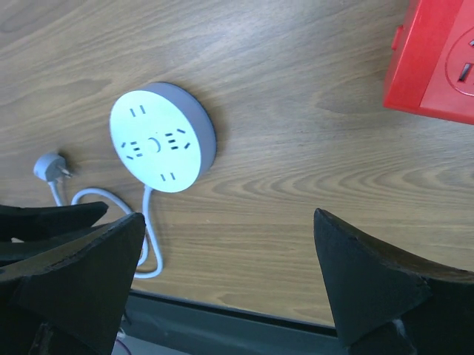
In standard image pixel coordinates, would the check x(the round white socket) < x(the red block at pixel (430, 75)) pass? -> yes
If someone who confuses left with right were asked to point at the object on the left here, which would they point at, the red block at pixel (430, 75) or the round white socket? -> the red block
Considering only the red block at pixel (430, 75) and the round white socket, is the red block at pixel (430, 75) in the background or the foreground? -> the foreground
A gripper starting at the camera moves straight at a fixed speed. Which of the round white socket or the red block at pixel (430, 75) takes more time to reach? -> the round white socket
